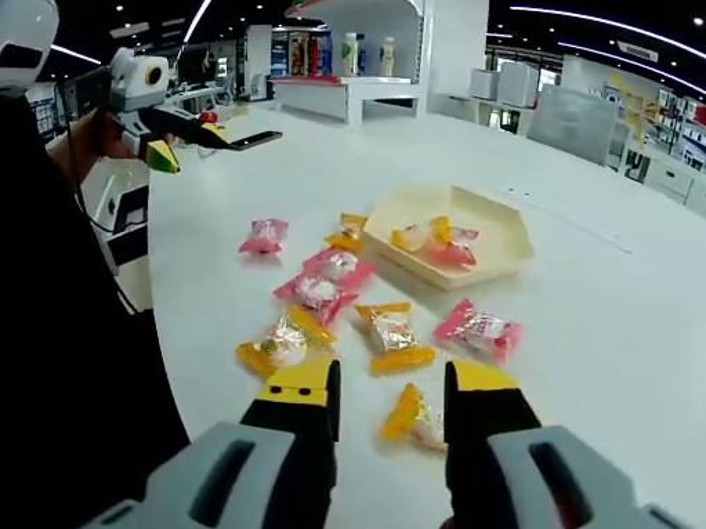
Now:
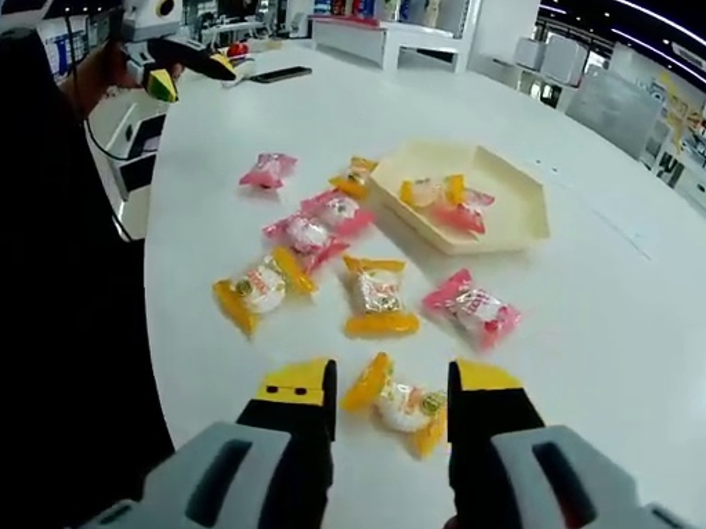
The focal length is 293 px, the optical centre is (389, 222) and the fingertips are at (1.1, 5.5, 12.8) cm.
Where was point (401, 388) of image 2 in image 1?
[431, 409]
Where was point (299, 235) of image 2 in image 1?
[309, 293]
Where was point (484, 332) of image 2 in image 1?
[495, 348]
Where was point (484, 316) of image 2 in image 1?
[492, 335]
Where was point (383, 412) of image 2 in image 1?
[422, 434]
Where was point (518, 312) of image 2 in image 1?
[522, 326]
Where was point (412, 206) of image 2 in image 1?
[406, 251]
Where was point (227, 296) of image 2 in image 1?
[252, 357]
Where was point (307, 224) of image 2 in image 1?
[315, 282]
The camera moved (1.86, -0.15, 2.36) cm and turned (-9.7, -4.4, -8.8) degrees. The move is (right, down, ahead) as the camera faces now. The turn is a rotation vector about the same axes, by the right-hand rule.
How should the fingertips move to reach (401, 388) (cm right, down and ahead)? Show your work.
In image 1: (431, 409)
Lens distortion: too large to triangulate
Estimated depth ≈ 15.3 cm
Right of the camera ≈ 0.7 cm
Down from the camera ≈ 9.8 cm
From the fingertips = (right, down, depth) - fingertips = (0.7, 9.8, 15.3) - (1.1, 5.5, 12.8) = (-0.4, 4.3, 2.5) cm
Between the fingers? no
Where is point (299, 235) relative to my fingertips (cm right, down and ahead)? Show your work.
In image 1: (309, 293)
Lens distortion: small
Corrected for the turn = (309, 293) rotated by (9.7, 4.4, 8.8) degrees = (328, 231)
Shift in x = 328 - 299 = 29 px
Pixels from centre = 328 - 389 = -61 px
Depth = (focal length × move right - pixels from centre × move ahead) / shift = (293 × 1.86 - (-61) × 2.36) / 29 = (544.98 - (-143.96)) / 29 = 688.94 / 29 = 23.8 cm
Right of the camera ≈ -7.6 cm
Down from the camera ≈ 1.1 cm
From the fingertips = (right, down, depth) - fingertips = (-7.6, 1.1, 23.8) - (1.1, 5.5, 12.8) = (-8.7, -4.4, 11.0) cm
Between the fingers? no
